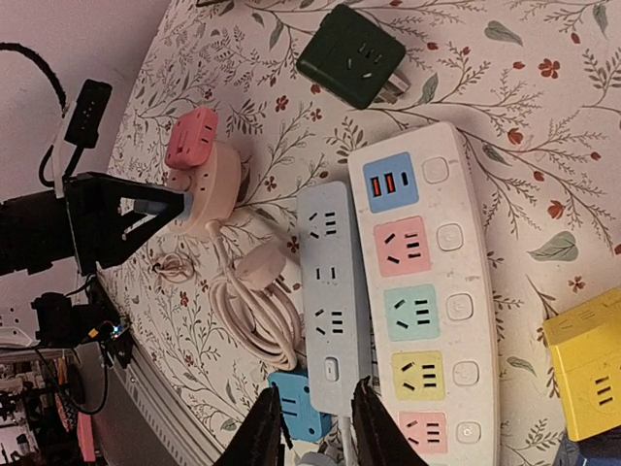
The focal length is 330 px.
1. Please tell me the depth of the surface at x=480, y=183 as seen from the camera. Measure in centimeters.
20.1 centimeters
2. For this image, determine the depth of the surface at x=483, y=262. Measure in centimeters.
17.4 centimeters
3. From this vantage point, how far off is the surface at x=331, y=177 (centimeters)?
26.8 centimeters
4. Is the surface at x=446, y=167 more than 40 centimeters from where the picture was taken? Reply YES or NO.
NO
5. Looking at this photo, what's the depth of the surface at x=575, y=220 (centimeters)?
16.4 centimeters
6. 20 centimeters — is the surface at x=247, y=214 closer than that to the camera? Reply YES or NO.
NO
